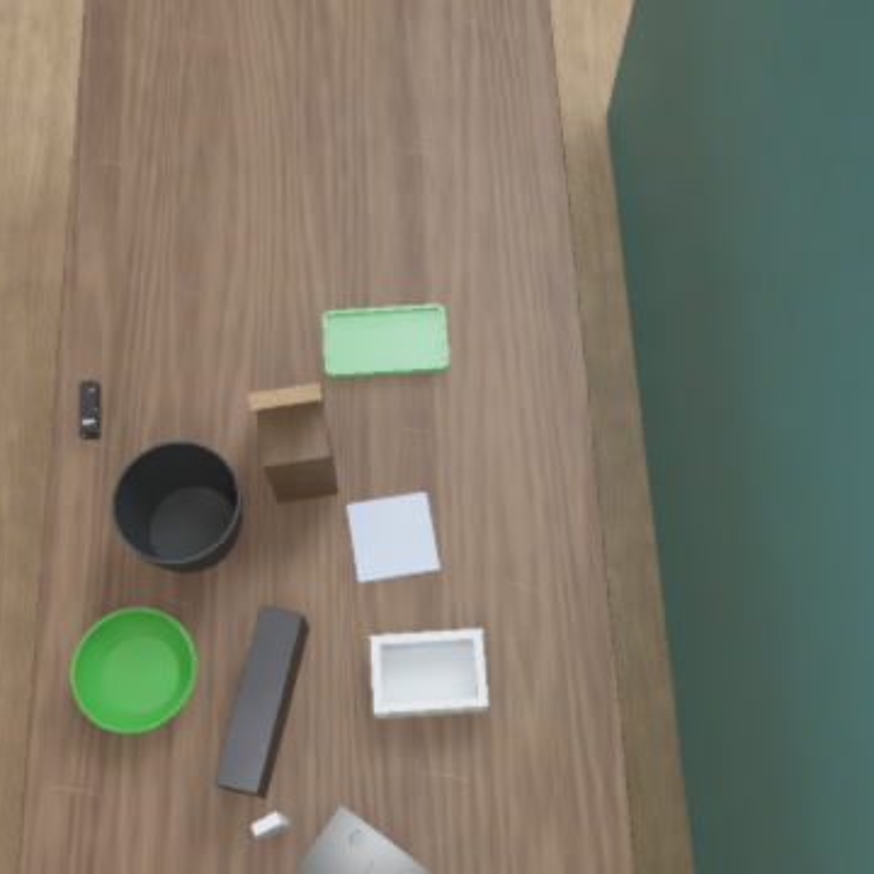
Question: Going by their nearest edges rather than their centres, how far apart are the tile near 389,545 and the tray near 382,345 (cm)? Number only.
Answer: 13.7

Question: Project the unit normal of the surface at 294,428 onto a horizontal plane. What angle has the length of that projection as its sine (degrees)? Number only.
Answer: 0

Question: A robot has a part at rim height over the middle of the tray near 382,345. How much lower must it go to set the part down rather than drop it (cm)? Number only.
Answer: 0.8

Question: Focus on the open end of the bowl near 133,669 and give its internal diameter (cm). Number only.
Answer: 11.4

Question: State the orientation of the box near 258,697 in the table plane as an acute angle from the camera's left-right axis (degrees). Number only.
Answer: 78

